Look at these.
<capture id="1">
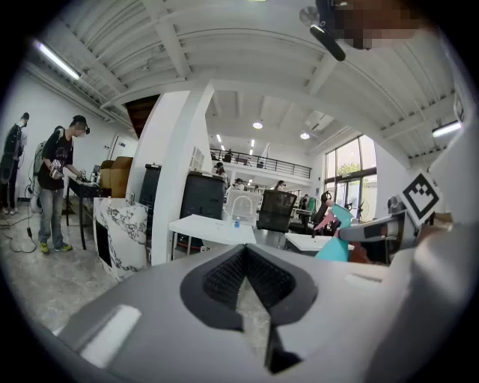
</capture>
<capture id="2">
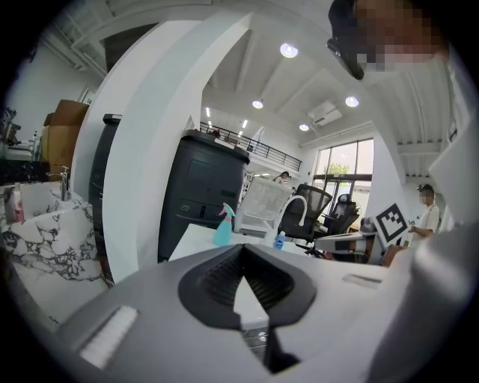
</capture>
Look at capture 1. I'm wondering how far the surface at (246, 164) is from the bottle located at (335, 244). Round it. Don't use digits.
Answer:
seven hundred four centimetres
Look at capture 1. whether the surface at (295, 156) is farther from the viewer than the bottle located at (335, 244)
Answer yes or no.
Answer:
yes
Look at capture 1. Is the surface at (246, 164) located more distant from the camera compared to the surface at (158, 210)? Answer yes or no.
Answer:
yes
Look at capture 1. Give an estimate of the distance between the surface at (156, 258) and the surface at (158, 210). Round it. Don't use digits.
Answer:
sixty centimetres
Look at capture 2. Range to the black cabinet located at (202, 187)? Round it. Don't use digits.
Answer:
sixty-nine centimetres
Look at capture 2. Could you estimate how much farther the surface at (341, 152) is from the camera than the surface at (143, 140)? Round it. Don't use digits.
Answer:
four hundred nineteen centimetres
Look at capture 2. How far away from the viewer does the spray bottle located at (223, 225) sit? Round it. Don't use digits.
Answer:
fifty-one centimetres
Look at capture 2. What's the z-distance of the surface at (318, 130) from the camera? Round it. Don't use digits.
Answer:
five hundred eighteen centimetres
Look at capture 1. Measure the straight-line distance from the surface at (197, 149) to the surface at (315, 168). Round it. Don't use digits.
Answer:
seven hundred one centimetres
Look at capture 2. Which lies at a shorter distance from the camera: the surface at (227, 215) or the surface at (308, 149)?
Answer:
the surface at (227, 215)
